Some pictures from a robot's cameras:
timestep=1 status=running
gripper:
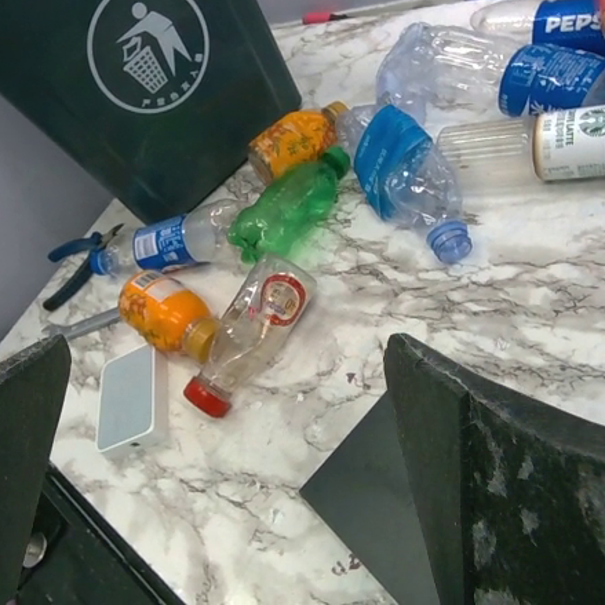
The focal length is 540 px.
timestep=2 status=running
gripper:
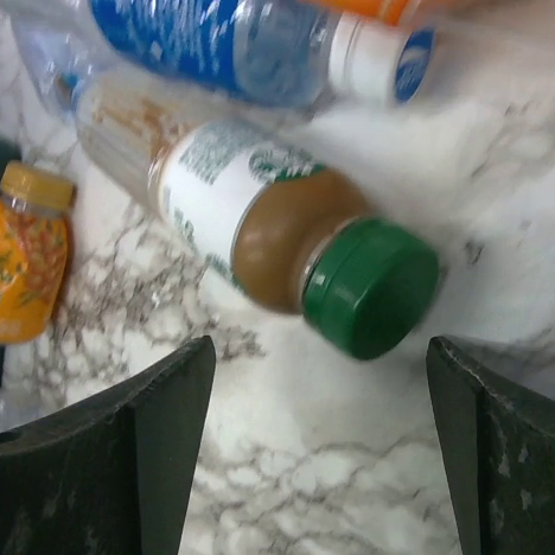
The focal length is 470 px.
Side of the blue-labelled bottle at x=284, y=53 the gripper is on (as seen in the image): right
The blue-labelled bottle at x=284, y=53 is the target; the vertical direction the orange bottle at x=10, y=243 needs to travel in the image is up.
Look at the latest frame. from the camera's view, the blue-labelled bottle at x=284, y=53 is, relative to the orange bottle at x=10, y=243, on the right.
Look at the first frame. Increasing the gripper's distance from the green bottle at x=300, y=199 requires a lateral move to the left.
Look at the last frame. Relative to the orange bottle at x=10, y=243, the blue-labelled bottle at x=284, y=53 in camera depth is closer.
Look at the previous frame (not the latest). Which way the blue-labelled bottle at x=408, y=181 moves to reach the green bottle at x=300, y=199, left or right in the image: left.
